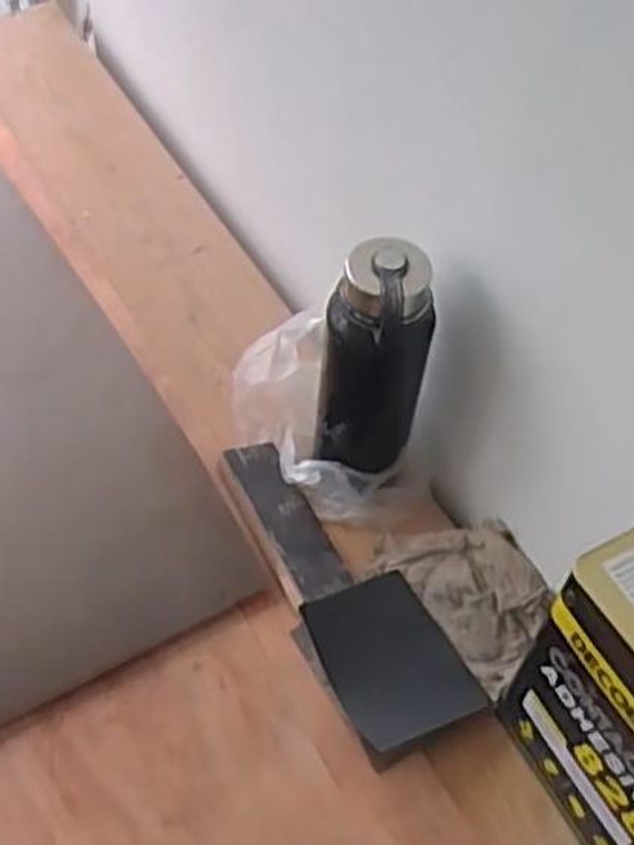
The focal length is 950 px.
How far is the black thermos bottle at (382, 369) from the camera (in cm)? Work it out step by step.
Edges: (400, 238), (346, 468)
Real size ≈ 19.6 cm
Size in pixels = √((400 - 346)² + (468 - 238)²) = 236 px
Depth = focal length × real size / size in pixels = 950 × 19.6 / 236 = 78.9 cm
